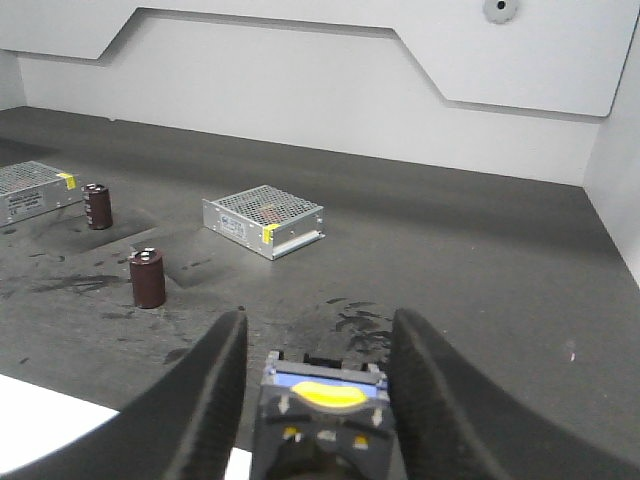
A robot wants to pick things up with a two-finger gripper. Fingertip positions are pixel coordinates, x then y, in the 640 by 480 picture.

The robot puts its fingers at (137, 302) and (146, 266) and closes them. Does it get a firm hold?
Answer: Yes

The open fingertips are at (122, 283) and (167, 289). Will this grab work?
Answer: Yes

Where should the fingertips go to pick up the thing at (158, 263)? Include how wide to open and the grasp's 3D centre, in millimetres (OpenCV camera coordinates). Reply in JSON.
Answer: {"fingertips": [[119, 286], [175, 279]], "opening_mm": 51, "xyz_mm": [-161, 57, 481]}

